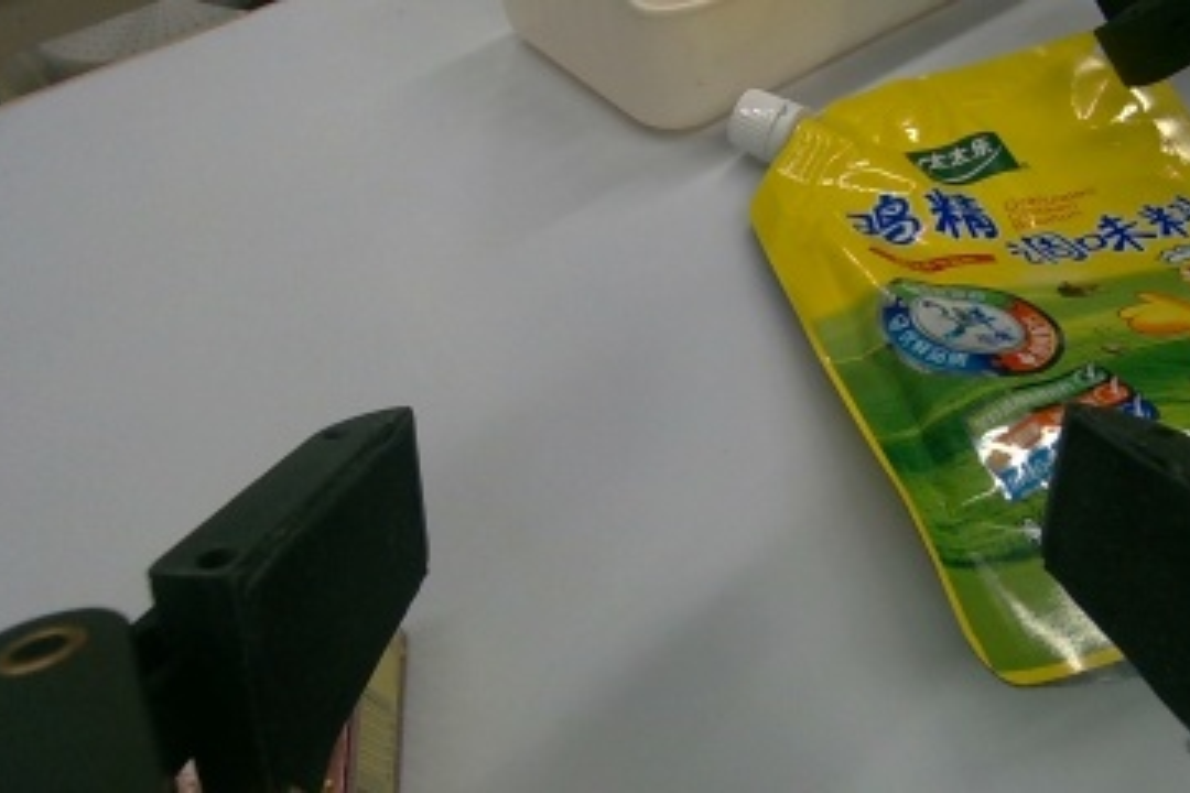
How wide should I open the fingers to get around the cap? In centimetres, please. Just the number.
2
